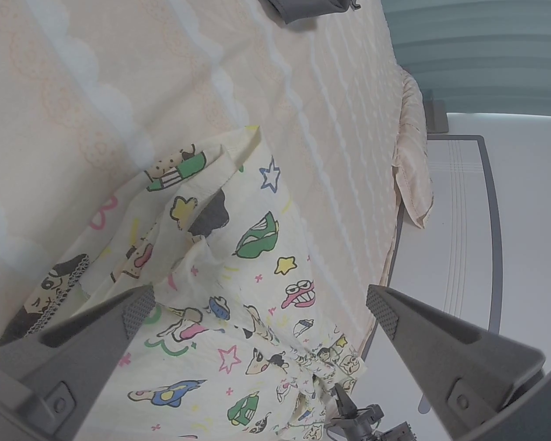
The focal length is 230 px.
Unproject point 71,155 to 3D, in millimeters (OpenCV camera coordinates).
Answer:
(-93, -26, 76)

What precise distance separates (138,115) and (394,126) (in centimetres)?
79.3

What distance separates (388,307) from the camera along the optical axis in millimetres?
83

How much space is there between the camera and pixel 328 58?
25.9cm

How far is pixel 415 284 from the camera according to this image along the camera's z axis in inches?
30.54

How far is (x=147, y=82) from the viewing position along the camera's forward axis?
0.317ft

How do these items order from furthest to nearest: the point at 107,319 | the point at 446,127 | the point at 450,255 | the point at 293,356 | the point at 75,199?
the point at 446,127
the point at 450,255
the point at 293,356
the point at 75,199
the point at 107,319

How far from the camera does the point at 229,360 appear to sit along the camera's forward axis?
0.173 metres

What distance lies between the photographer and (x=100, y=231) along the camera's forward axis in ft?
0.310

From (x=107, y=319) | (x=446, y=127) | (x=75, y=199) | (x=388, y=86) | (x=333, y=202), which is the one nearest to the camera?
(x=107, y=319)

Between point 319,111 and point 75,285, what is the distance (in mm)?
277

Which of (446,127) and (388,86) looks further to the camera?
(446,127)

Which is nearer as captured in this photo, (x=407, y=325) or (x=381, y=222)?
(x=407, y=325)

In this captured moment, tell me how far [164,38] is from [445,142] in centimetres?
143.9

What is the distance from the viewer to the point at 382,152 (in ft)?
1.834

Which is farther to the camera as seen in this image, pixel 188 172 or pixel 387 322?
pixel 188 172

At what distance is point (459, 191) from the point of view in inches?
34.65

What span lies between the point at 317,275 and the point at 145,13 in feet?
1.067

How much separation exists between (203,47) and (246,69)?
0.042m

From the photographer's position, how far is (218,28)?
12.1 cm

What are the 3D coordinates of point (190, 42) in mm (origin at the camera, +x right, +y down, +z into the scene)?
(-53, -110, 109)

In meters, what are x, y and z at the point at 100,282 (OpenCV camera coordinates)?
(-0.083, 0.033, 0.091)

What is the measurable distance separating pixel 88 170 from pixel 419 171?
90.8 cm
